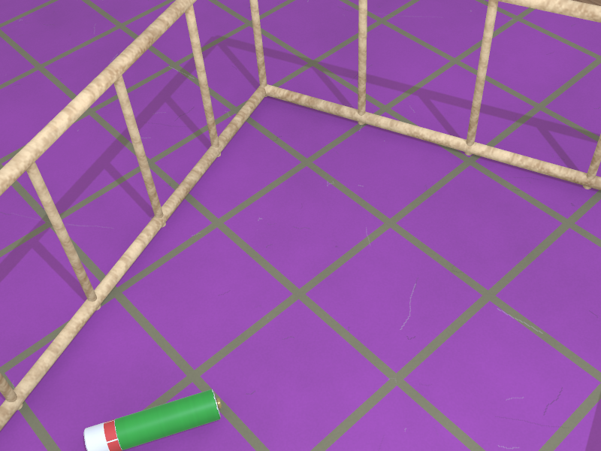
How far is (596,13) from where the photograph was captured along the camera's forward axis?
0.834 ft

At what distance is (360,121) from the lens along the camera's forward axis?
0.343m

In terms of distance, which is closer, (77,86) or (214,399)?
(214,399)

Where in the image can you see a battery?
[153,423]

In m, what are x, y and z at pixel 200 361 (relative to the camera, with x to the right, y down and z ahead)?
(-0.036, 0.050, 0.267)

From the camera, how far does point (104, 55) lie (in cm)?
39.2

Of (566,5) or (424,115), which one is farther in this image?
(424,115)

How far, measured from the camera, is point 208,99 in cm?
31.1

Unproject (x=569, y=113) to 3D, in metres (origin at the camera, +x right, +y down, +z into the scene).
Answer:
(0.125, -0.052, 0.343)

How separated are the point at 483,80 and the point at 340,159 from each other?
7.2 cm

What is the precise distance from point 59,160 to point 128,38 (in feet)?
0.313

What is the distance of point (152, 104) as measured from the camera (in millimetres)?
364

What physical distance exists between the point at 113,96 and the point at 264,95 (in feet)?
0.255

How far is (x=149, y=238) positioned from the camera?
30.1 centimetres

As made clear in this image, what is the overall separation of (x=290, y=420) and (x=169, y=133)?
0.159m

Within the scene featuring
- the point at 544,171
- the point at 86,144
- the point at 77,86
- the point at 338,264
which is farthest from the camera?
the point at 77,86

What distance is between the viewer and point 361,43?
1.021 ft

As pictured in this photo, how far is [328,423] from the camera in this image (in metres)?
0.249
